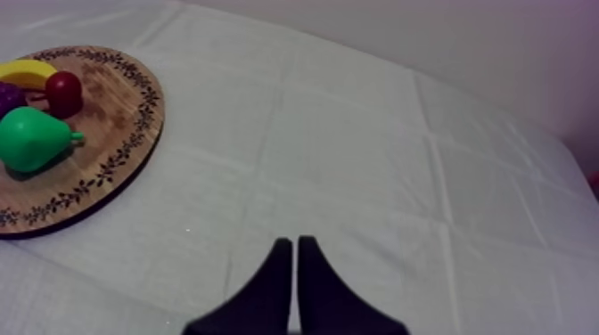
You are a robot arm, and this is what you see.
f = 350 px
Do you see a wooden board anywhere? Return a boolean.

True

